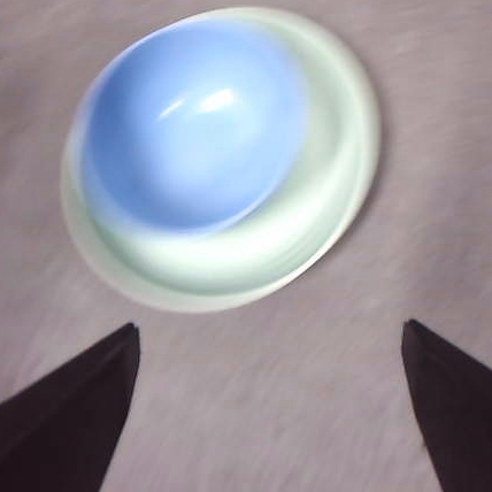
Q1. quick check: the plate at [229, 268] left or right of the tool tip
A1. Left.

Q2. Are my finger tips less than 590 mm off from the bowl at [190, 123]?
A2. Yes.

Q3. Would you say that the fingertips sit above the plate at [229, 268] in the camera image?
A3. No.

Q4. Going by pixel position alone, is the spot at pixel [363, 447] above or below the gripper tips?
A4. Below.

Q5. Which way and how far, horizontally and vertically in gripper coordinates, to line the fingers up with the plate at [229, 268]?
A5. Left by 27 mm, down by 81 mm.

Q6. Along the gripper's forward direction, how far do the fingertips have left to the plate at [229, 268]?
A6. Approximately 194 mm.

